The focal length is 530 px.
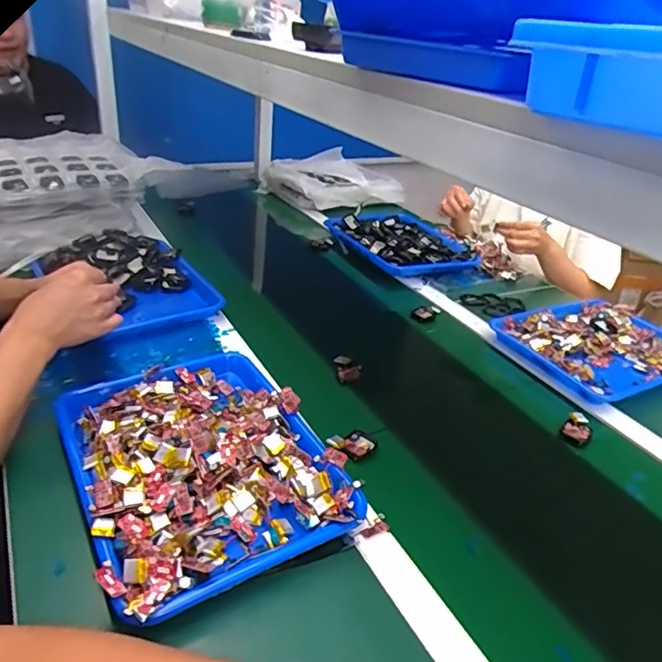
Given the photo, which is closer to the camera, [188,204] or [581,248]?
[581,248]

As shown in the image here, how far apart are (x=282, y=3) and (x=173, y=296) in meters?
0.486

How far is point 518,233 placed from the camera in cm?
105.1

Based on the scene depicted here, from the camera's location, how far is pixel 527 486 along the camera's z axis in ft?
2.308

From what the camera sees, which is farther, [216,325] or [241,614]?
[216,325]

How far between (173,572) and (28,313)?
0.346m

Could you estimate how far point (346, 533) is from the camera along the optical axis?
0.516 metres

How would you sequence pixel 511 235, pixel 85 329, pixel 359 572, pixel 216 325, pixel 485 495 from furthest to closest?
pixel 511 235
pixel 216 325
pixel 485 495
pixel 85 329
pixel 359 572

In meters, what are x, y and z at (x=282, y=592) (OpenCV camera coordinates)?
(-0.046, 0.249, 0.501)

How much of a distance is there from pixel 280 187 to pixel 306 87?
98.7 centimetres

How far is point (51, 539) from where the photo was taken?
1.880ft

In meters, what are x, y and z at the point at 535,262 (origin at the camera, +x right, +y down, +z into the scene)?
(0.437, -0.146, 1.140)

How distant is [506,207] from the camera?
4.133 feet

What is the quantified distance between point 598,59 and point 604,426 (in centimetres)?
57.9

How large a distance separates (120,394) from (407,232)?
0.757m

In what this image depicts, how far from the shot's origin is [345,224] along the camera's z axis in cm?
125.6

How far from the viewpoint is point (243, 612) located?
480mm

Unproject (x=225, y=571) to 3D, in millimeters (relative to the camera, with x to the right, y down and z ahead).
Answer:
(-91, 209, 458)

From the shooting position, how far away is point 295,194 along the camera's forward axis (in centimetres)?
145.8

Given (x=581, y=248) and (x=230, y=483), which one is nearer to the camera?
(x=230, y=483)

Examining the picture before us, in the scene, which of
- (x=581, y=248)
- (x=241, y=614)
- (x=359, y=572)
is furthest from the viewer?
(x=581, y=248)

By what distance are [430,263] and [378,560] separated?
69.2 centimetres

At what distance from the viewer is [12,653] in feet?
1.137
